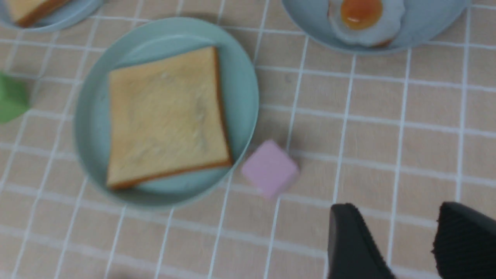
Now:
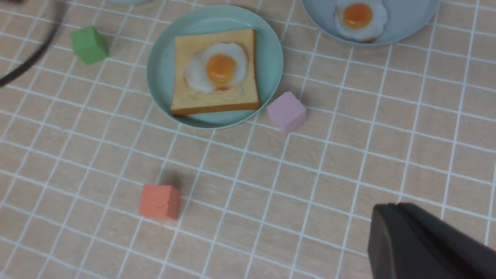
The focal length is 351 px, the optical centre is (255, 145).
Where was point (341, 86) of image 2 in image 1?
[345, 115]
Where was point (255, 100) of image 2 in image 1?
[225, 156]
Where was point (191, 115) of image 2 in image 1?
[140, 185]
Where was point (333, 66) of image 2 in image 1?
[330, 88]
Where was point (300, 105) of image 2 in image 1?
[288, 162]
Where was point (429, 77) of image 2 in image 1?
[472, 88]
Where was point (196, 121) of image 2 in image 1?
[147, 195]
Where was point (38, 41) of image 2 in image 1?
out of view
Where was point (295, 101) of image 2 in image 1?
[280, 155]
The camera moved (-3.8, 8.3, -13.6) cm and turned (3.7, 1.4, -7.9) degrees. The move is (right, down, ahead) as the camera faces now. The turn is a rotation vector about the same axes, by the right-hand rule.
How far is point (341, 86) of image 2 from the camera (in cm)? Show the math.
Match in image 1: (345, 115)
Lens distortion: small
With the camera's turn undone = (345, 115) rotated by (-3.7, -1.4, 7.9) degrees = (337, 150)
Shift in y = 150 − 86 = 64 px
Pixels from centre = 150 − 145 = 5 px
Depth = (focal length × move down − pixels from centre × move ahead) ÷ shift = (351 × 8.3 − 5 × (-13.6)) ÷ 64 = (2913.3 − (-68)) ÷ 64 = 2981.3 ÷ 64 = 46.6 cm
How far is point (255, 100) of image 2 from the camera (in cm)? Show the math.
Match in image 1: (225, 156)
Lens distortion: small
With the camera's turn undone = (225, 156) rotated by (-3.7, -1.4, 7.9) degrees = (213, 174)
Shift in y = 174 − 100 = 74 px
Pixels from centre = 174 − 145 = 29 px
Depth = (focal length × move down − pixels from centre × move ahead) ÷ shift = (351 × 8.3 − 29 × (-13.6)) ÷ 74 = (2913.3 − (-394.4)) ÷ 74 = 3307.7 ÷ 74 = 44.7 cm
